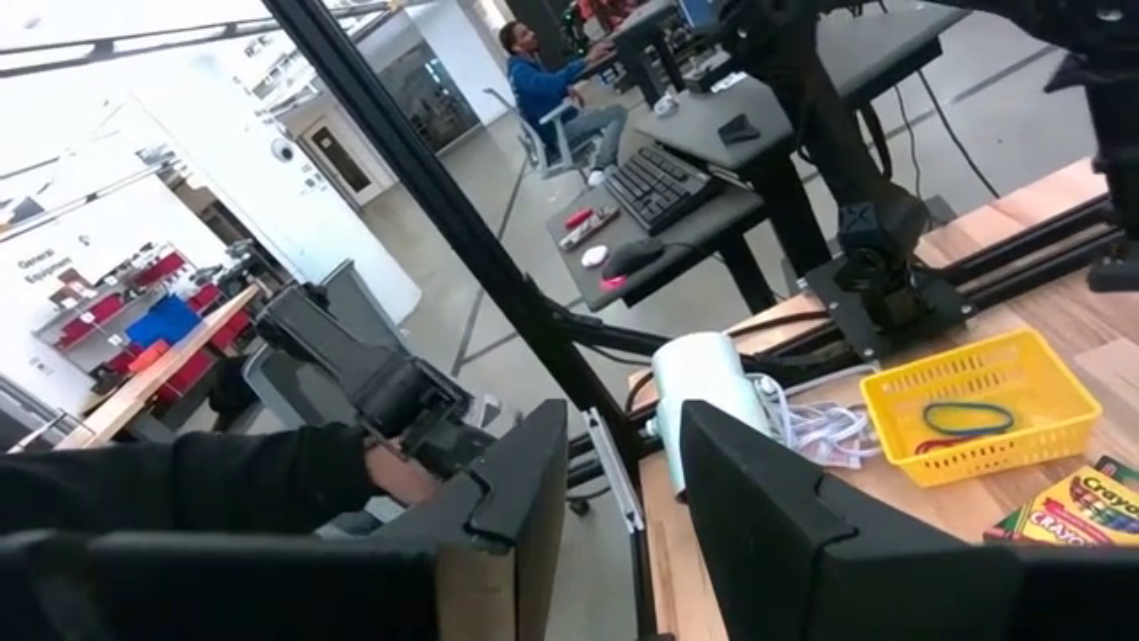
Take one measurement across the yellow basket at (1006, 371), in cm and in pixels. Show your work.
Actual size ≈ 11.7 cm
Edge pixels: (965, 345), (1000, 468)
Size in pixels = √((1000 − 965)² + (468 − 345)²) = 128 px
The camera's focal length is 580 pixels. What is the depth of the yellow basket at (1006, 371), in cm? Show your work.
Distance = focal length × actual size ÷ size in pixels = 580 × 11.7 ÷ 128 = 53.0 cm
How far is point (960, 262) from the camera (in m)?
0.680
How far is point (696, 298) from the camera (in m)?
2.471
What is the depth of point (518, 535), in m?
0.062
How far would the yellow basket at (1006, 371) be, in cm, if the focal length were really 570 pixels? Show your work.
Distance = focal length × actual size ÷ size in pixels = 570 × 11.7 ÷ 128 = 52.1 cm
